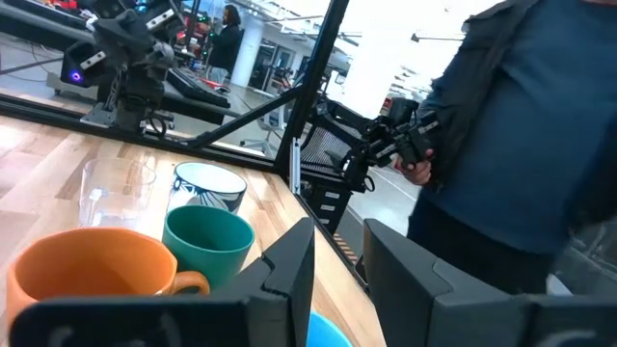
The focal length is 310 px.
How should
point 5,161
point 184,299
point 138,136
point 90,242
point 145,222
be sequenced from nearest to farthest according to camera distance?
1. point 184,299
2. point 90,242
3. point 145,222
4. point 5,161
5. point 138,136

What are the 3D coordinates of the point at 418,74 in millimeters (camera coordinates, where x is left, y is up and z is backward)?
(-1167, 1102, -3372)

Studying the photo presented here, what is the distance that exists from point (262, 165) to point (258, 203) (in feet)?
0.582

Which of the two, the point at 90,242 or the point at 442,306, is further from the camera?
the point at 90,242

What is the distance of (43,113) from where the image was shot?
52.1cm

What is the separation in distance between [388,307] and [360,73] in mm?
3582

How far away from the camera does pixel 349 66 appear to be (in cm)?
345.1

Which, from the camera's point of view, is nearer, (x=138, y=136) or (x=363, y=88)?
(x=138, y=136)

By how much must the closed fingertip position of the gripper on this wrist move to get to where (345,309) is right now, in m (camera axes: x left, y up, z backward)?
(-0.030, -0.135, -0.250)

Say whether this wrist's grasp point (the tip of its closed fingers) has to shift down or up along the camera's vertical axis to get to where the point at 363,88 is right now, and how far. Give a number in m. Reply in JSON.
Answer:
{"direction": "up", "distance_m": 0.996}

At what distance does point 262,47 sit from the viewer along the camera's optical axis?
338.4cm

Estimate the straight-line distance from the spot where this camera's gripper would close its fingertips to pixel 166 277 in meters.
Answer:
0.182

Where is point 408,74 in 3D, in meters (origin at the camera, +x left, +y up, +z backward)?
(-1.058, 1.108, -3.393)

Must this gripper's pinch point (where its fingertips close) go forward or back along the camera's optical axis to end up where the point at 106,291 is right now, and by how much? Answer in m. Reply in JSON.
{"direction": "forward", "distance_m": 0.135}

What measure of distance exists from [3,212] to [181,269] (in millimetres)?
217

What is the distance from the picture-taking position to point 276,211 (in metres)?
0.533

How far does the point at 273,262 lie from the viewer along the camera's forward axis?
7.2cm

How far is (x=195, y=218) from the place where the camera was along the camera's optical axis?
0.310m

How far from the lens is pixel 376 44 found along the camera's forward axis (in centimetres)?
333.6

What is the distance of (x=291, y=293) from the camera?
0.060 metres

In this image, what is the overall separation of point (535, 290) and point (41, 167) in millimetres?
805

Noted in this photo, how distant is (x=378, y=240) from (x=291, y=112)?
0.706 meters

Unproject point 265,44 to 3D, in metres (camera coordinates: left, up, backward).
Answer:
(0.496, 1.428, -3.378)

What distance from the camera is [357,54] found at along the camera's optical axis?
339.2cm

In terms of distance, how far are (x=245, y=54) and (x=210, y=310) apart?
12.152ft

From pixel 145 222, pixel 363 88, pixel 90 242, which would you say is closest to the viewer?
pixel 90 242

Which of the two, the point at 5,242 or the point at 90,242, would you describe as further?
the point at 5,242
